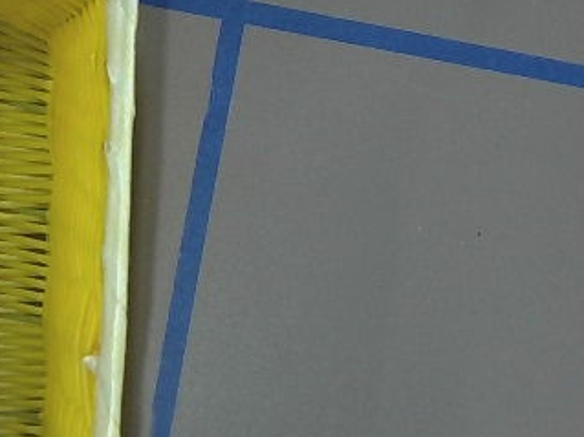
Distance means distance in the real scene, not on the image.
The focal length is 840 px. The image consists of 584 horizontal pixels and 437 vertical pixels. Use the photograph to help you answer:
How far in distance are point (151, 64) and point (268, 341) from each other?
13.1 centimetres

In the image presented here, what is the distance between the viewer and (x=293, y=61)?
1.172 ft

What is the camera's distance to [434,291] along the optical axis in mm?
383

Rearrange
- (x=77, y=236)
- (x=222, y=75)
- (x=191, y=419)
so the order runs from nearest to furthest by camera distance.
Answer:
(x=77, y=236)
(x=222, y=75)
(x=191, y=419)

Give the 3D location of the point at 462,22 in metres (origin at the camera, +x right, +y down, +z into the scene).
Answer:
(0.074, -0.085, 0.360)

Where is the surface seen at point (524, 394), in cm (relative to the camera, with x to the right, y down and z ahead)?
(10.8, 8.1, 39.6)

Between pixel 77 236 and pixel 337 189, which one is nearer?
pixel 77 236

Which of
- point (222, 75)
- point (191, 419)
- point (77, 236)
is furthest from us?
point (191, 419)

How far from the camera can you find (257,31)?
0.354 metres

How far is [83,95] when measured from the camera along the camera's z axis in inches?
12.00

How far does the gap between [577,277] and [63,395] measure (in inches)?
9.04

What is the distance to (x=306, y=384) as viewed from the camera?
1.267ft

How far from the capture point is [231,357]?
381 millimetres

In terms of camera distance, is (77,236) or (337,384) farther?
(337,384)

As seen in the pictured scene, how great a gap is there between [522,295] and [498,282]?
1.3 cm

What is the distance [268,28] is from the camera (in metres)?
0.354

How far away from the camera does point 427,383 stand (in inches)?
15.40

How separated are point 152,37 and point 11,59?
57mm

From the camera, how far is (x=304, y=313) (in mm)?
379

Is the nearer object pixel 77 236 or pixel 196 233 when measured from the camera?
pixel 77 236

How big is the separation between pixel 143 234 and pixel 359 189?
0.313 feet

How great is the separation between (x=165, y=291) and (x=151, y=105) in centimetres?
8.1

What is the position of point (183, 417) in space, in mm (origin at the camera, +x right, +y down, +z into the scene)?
(-48, 88, 385)
